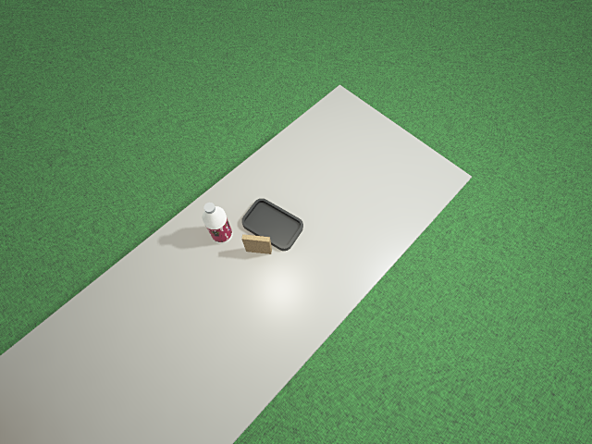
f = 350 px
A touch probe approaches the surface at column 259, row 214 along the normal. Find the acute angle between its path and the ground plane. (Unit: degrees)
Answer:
90 deg
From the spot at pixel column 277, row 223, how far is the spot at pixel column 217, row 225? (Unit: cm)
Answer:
22cm
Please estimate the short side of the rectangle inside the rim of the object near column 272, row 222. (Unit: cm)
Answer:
10cm
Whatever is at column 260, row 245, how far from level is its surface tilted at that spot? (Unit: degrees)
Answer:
89 deg
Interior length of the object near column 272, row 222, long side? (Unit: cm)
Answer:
17cm
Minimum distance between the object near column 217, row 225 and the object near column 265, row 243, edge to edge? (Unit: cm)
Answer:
6cm
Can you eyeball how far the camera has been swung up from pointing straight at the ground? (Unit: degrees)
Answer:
25 deg
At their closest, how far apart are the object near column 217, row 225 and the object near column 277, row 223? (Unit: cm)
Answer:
4cm
